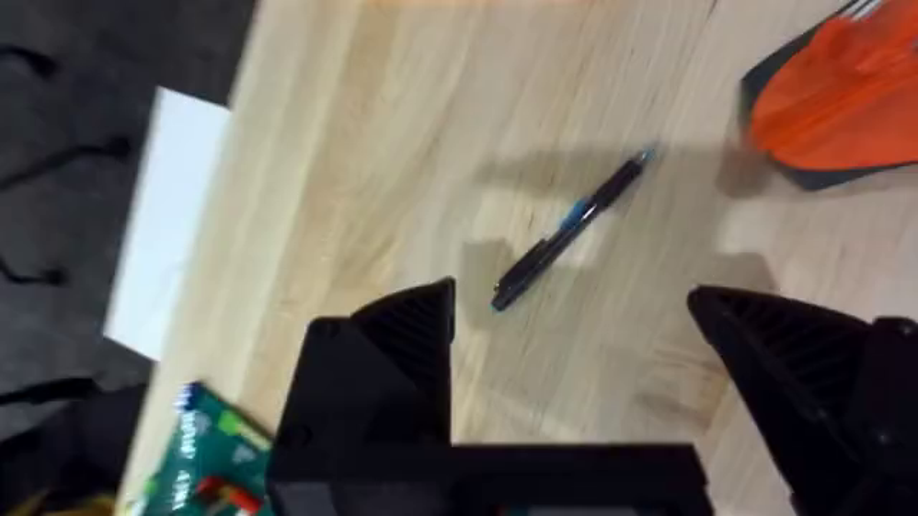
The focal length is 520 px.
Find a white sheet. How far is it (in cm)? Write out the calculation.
Position in the image: (164, 215)
Opposite edges: (137, 351), (194, 97)
Size in the image = sqrt((194 - 137)^2 + (351 - 97)^2) = 260 px
Real size: about 39.2 cm
Distance from the camera = focal length * real size / size in the image = 520 * 39.2 / 260 = 78.4 cm
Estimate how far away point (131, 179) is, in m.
1.590
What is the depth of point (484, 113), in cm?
35.3
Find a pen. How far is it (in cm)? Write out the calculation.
Position in the image: (570, 228)
Opposite edges: (491, 306), (651, 146)
Size in the image = sqrt((651 - 491)^2 + (306 - 146)^2) = 226 px
Real size: about 14.2 cm
Distance from the camera = focal length * real size / size in the image = 520 * 14.2 / 226 = 32.7 cm
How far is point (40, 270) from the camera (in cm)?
173.1
